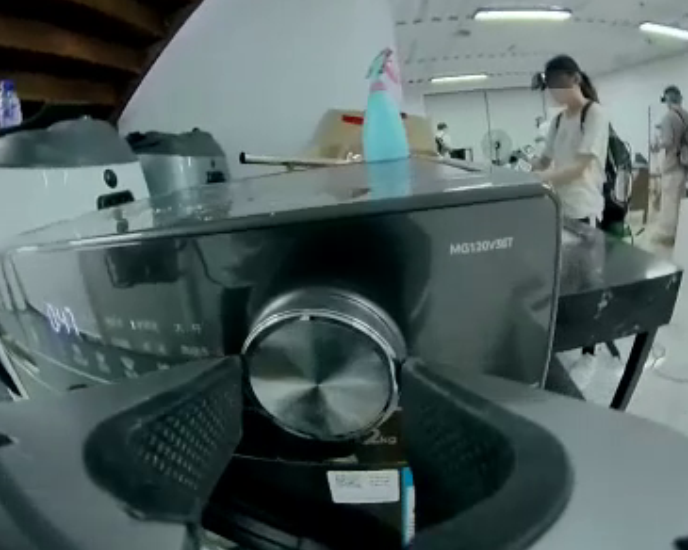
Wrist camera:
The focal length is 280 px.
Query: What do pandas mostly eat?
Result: Mostly bamboo
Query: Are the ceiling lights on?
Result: Yes, the ceiling lights are on and look bright white.
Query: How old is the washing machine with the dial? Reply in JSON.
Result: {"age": null, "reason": "can't tell from the photo"}
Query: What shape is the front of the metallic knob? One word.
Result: Round
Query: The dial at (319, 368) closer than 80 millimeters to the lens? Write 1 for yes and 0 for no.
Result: 0
